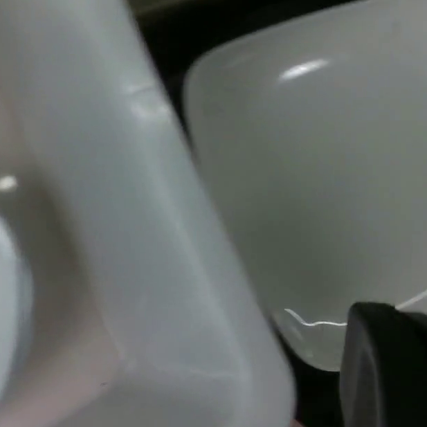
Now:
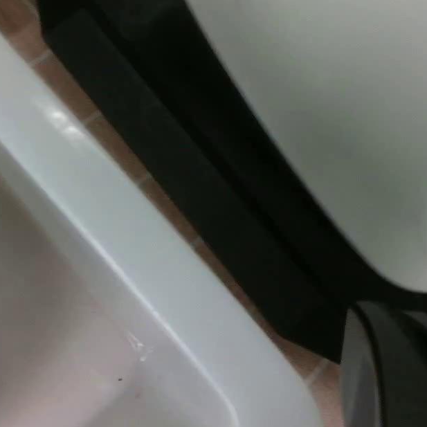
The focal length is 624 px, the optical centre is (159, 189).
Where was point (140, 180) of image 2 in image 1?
hidden
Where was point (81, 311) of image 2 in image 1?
[93, 324]
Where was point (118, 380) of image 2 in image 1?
[107, 383]
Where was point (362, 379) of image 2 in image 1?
on the gripper
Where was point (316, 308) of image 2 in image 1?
hidden
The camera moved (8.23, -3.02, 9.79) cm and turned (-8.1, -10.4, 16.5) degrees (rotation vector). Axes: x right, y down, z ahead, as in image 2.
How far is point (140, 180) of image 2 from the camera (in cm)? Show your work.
Match in image 1: hidden, so can't triangulate
Estimated depth ≈ 30.0 cm
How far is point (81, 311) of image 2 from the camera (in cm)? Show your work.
Match in image 1: (93, 324)
Lens distortion: small
Without the rotation = (93, 324) rotated by (8.1, 10.4, -16.5) degrees = (233, 232)
Parallax in x = 233 − 81 = 152 px
Pixels from centre = 233 − 159 = 74 px
Depth = (focal length × move right − pixels from centre × move ahead) ÷ parallax = (624 × 8.23 − 74 × 9.79) ÷ 152 = (5135.52 − 724.46) ÷ 152 = 4411.06 ÷ 152 = 29.0 cm
